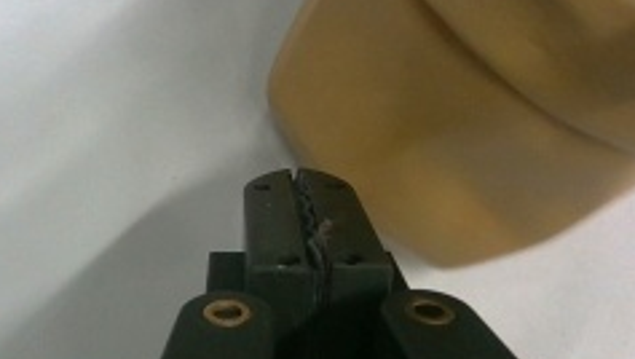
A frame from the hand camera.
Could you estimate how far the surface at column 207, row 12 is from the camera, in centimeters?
~13.8 cm
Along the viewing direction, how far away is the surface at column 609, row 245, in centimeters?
~14.6 cm
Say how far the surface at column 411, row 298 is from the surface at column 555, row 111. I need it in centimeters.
~2.9 cm
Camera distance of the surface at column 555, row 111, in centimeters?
~7.6 cm
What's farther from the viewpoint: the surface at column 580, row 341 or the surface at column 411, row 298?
the surface at column 580, row 341
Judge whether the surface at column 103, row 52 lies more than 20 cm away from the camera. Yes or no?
no
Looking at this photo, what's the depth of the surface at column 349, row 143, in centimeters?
~10.5 cm
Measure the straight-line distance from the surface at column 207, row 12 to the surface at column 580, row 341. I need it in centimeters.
~11.4 cm
